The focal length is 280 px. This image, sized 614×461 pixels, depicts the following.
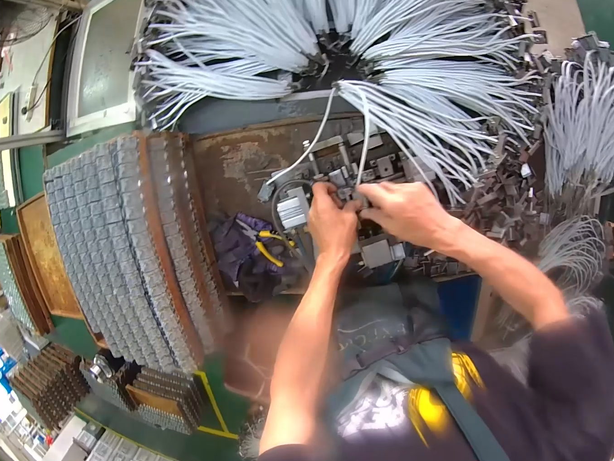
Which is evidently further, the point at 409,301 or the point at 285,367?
the point at 409,301

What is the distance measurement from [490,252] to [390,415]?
25.2 centimetres

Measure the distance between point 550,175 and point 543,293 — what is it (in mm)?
461

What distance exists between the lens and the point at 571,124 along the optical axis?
0.385 meters

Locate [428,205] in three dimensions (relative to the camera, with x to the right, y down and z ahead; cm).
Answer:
(16.5, -3.3, 35.4)

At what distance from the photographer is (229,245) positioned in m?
0.612

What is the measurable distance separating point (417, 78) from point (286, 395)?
1.869ft

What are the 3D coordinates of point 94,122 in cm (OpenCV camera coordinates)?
(-67.3, -32.8, 64.0)

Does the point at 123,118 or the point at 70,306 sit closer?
the point at 123,118

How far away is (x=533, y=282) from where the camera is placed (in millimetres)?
299

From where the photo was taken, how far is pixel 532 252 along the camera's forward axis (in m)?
0.586

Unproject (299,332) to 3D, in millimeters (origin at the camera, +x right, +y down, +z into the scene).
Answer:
(-11, 147, 384)

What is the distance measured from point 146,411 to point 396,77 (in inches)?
101.63

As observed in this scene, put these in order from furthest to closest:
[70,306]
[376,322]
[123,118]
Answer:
[70,306] > [123,118] > [376,322]

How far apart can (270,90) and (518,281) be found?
1.743 feet

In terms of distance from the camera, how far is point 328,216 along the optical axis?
0.444m

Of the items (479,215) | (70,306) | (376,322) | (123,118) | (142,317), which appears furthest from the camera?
(70,306)

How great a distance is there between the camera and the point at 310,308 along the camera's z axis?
40.2 cm

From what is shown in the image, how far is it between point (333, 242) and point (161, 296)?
1.081ft

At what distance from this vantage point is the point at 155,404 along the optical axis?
1631 mm

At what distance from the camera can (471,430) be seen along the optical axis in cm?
17.2

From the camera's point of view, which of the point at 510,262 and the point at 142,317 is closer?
the point at 510,262

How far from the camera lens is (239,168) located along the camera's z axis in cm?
60.2
